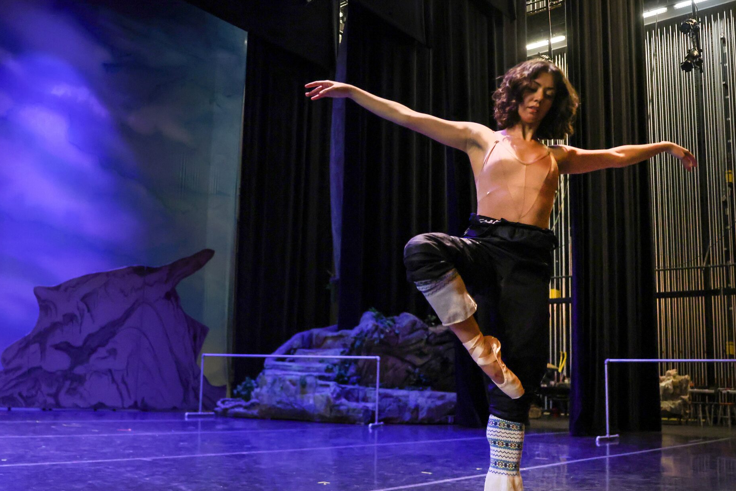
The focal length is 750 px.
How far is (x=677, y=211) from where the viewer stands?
38.3ft

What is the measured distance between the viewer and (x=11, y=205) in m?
8.87

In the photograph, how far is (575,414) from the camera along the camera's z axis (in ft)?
22.6

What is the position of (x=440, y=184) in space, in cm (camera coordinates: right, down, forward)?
(107, -91, 1129)

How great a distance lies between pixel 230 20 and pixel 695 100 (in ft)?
23.0

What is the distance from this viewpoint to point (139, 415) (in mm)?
8468

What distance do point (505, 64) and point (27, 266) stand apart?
20.4 ft

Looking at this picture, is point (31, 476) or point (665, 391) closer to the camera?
point (31, 476)

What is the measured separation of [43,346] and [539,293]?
8385 mm

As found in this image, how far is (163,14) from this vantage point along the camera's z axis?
10.8 meters

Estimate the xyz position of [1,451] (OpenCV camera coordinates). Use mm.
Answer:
(-2045, 1147, 3989)

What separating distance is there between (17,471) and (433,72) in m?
6.95

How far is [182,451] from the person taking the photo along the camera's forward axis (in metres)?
4.30

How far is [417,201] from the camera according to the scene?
11.1 metres

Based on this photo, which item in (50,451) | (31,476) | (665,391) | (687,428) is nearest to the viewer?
(31,476)

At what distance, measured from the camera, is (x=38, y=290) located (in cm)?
902

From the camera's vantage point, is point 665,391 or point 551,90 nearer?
point 551,90

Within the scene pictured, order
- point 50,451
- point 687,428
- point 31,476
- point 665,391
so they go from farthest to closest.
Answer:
point 665,391 > point 687,428 > point 50,451 > point 31,476

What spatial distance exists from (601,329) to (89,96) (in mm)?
7051

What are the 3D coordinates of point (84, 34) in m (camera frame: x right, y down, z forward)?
(-3.81, -2.83, 9.86)

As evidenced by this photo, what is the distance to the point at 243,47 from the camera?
461 inches

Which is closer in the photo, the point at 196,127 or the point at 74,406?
the point at 74,406

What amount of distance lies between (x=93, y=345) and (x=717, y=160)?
30.3 ft
